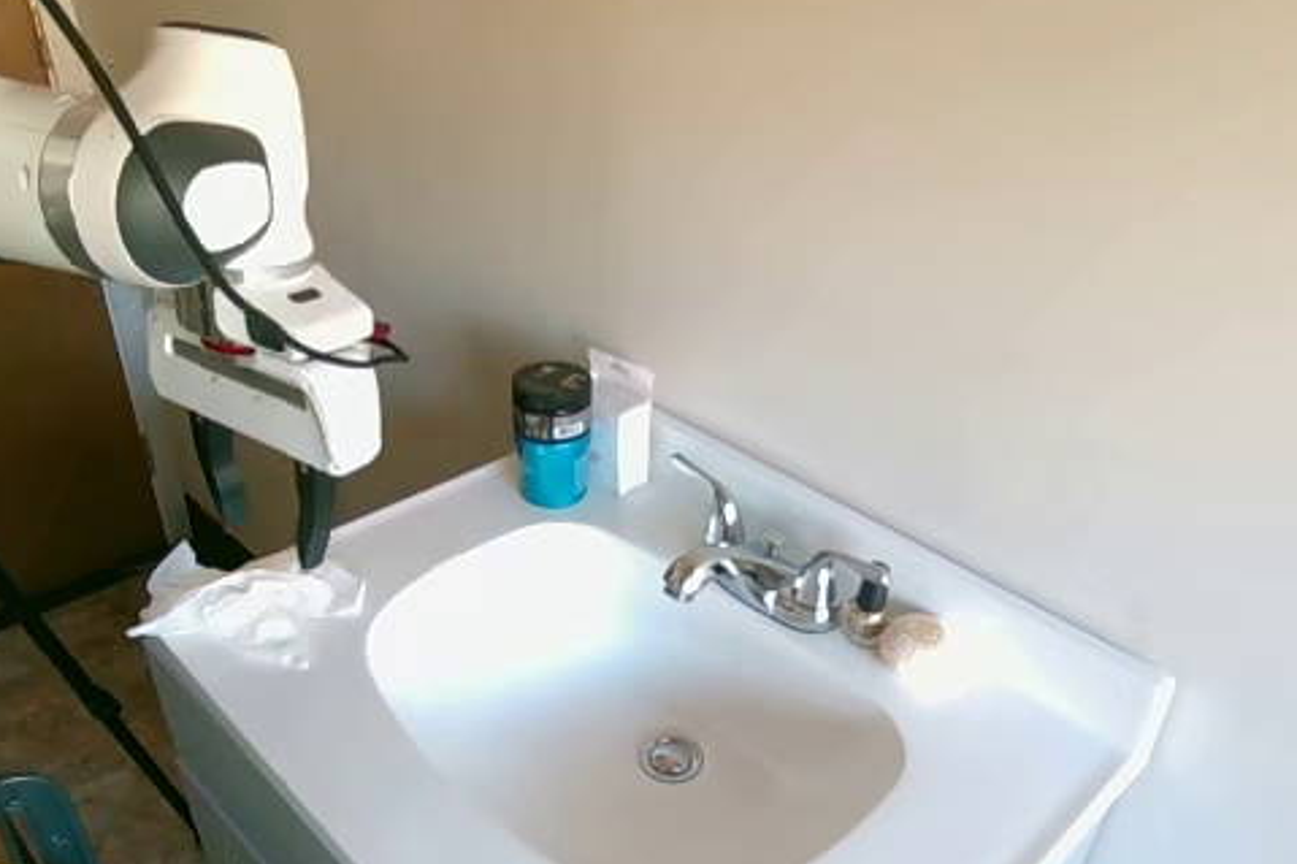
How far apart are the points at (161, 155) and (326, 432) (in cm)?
18.6
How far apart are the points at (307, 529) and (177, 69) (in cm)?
29.6
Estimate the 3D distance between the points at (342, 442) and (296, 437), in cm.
4.1
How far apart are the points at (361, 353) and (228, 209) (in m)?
0.128
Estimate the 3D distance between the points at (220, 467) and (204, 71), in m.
0.288
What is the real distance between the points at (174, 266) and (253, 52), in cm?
13.7
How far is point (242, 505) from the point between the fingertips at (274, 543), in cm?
4.3
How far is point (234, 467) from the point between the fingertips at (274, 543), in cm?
6.3
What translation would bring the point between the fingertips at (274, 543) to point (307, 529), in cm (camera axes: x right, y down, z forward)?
4.0, -1.0, -5.1
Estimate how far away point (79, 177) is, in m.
0.525
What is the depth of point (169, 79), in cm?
55.9
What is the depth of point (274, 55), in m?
0.608
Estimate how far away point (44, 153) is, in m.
0.531
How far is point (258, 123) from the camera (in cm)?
60.0
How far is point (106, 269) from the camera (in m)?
0.557
